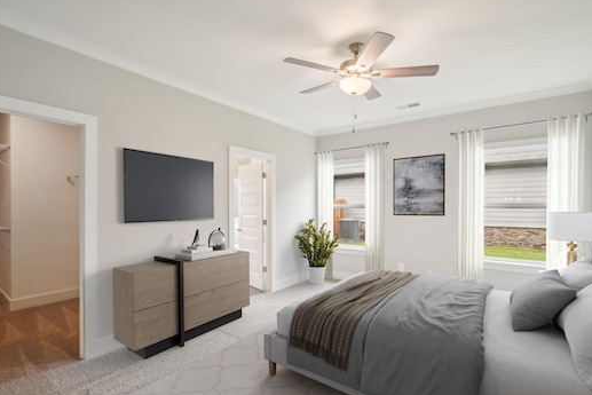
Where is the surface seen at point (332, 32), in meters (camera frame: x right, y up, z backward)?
(0.29, 1.32, -2.52)

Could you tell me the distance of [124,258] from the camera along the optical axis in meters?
2.87

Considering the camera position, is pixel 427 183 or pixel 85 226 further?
pixel 427 183

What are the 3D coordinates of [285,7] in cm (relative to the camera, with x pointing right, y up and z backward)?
(-8, 134, -221)

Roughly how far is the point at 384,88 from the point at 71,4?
3.11 meters

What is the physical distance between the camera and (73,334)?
3020 mm

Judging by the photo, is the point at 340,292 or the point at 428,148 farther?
the point at 428,148

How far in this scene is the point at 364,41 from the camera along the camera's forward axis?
105 inches

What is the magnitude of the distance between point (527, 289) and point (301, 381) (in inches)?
69.6

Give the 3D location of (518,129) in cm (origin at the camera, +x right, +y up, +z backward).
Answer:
(293, 88, -417)

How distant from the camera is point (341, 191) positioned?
5812 millimetres

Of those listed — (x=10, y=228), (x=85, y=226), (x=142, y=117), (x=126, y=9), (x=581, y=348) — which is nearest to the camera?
(x=581, y=348)

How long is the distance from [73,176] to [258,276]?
309 centimetres

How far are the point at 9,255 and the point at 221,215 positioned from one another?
2.77 m

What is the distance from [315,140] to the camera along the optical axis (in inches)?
231

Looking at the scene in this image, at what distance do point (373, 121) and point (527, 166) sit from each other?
222 centimetres

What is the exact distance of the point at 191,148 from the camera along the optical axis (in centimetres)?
356

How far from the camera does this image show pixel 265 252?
4.83 meters

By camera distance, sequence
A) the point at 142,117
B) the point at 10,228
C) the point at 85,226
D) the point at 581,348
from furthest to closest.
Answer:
the point at 10,228
the point at 142,117
the point at 85,226
the point at 581,348

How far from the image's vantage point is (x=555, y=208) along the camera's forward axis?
3.80m

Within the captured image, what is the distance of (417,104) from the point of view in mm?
4363

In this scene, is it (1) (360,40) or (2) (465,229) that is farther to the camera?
(2) (465,229)

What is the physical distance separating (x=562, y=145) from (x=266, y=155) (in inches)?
148
